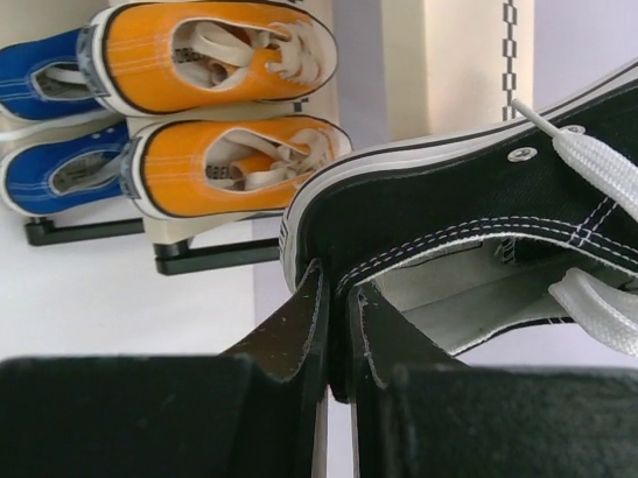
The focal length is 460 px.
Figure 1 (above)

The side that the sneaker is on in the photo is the left.
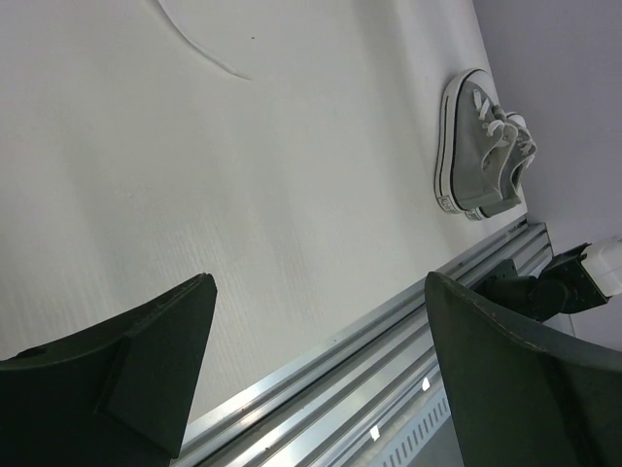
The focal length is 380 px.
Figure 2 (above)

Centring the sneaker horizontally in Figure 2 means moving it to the left.
